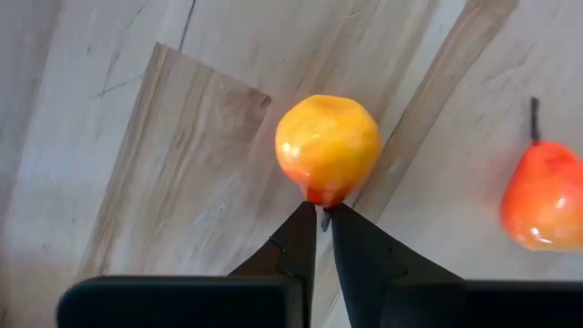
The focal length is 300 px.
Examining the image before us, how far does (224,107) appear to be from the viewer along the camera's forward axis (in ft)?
0.318

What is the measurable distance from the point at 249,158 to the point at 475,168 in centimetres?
8.1

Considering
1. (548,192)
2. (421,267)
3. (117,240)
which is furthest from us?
(117,240)

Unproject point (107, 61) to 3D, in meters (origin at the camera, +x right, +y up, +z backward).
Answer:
(-0.058, 0.033, -0.092)

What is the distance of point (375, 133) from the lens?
9.1 cm

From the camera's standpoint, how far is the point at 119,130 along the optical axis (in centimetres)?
9.8

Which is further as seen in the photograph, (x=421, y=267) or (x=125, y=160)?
(x=125, y=160)

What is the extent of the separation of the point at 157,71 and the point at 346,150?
65mm

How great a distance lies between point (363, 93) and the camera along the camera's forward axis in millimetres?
97

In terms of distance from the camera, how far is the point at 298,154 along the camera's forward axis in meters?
0.089

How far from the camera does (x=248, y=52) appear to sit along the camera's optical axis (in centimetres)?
9.3

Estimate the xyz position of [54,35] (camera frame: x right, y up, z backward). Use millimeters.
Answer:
(-73, 40, -90)

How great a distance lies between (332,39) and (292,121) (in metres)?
0.029

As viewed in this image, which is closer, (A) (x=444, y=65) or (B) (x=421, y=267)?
(B) (x=421, y=267)

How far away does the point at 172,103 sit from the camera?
96 mm

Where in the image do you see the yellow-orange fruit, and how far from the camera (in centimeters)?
(327, 148), 8.6 centimeters

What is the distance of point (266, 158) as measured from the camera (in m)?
0.102

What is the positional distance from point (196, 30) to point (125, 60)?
0.97 inches
